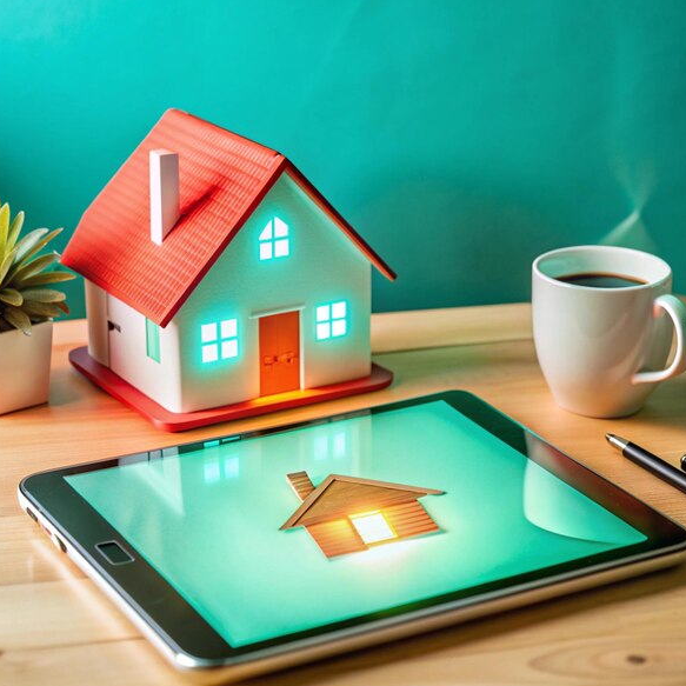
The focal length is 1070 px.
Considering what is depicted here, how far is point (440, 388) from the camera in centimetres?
102

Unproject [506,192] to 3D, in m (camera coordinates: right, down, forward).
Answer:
(0.19, -0.18, 1.24)

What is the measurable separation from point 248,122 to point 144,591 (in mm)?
619

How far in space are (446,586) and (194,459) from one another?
0.25m

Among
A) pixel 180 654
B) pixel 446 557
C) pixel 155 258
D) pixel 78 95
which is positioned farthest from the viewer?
pixel 78 95

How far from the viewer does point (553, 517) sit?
0.77 meters

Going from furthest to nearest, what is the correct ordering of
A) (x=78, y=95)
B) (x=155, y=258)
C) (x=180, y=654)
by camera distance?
(x=78, y=95) > (x=155, y=258) > (x=180, y=654)

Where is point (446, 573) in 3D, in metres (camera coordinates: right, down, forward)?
(0.07, 0.15, 0.69)

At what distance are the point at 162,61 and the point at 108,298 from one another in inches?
11.1

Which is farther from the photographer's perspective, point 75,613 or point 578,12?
point 578,12

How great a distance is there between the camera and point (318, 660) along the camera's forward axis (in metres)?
0.63

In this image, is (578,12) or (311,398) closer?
(311,398)

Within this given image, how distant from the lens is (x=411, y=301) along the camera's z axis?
1.28m

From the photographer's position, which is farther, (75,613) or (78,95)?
(78,95)

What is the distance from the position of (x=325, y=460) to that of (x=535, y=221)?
1.74 feet

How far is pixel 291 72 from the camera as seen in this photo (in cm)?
114

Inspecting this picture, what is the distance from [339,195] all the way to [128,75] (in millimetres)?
262

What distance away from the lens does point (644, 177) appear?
1280 millimetres

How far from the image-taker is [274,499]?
2.60 ft

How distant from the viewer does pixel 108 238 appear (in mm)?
965

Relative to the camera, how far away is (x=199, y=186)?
0.93 metres

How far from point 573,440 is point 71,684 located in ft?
1.58

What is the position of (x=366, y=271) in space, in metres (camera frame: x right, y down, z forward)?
(0.02, -0.07, 0.97)
